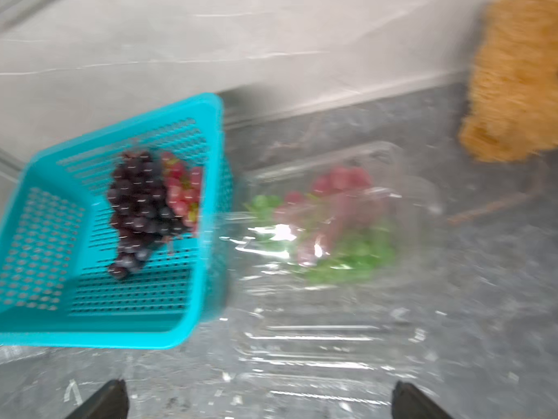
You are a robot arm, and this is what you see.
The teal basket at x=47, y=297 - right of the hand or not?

No

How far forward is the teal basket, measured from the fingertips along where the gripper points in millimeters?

Approx. 262 millimetres

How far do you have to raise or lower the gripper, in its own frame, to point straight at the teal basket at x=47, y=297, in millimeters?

Down by 167 millimetres

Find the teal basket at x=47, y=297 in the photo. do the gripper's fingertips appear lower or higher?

Lower

